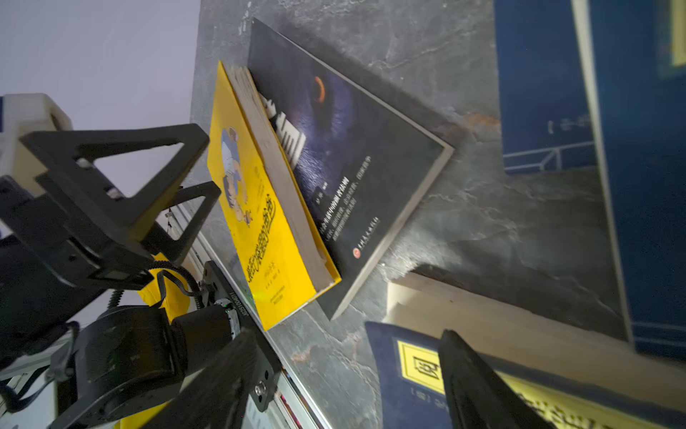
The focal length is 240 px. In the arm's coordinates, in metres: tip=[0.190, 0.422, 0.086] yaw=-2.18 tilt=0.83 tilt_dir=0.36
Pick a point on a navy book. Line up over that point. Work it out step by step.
Navy book: at (408, 371)
Going straight down, the gripper lands at: (402, 304)
Offset right in the picture ≈ 0.006 m
Offset up in the picture ≈ -0.029 m
Picture right, in the arm's axes = (cos(yaw), sin(yaw)) = (cos(-2.18), sin(-2.18)) = (-0.572, -0.820)
Picture up, in the arm's axes = (-sin(yaw), cos(yaw)) = (0.820, -0.572)
Move = offset right × picture right + offset up × picture up = 0.006 × (-0.572, -0.820) + (-0.029) × (0.820, -0.572) = (-0.027, 0.012) m
Target = tip + move = (0.190, 0.422) + (-0.027, 0.012) = (0.163, 0.434) m
Length of the move = √((-0.027)² + 0.012²) = 0.030 m
Lined up before the move (within 0.02 m)? 0.030 ≥ 0.02, so no
